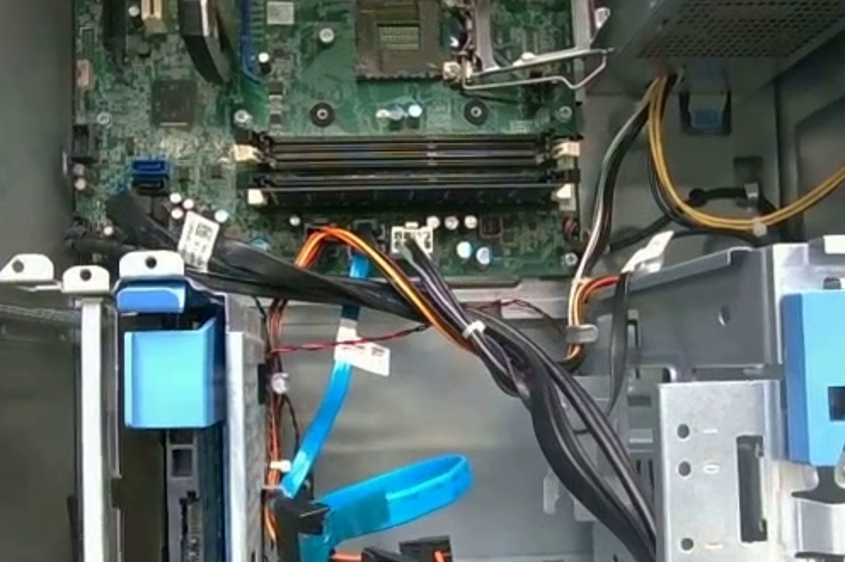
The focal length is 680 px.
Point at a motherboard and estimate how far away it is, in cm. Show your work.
Pixel: (321, 108)
Endpoints: (75, 104), (576, 104)
Apparent size = 576 - 75 = 501 px
Real size ≈ 24.3 cm
Depth = focal length * real size / apparent size = 680 * 24.3 / 501 = 33.0 cm
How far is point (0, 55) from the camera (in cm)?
24.7
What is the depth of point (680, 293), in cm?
23.2
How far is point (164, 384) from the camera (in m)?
0.181
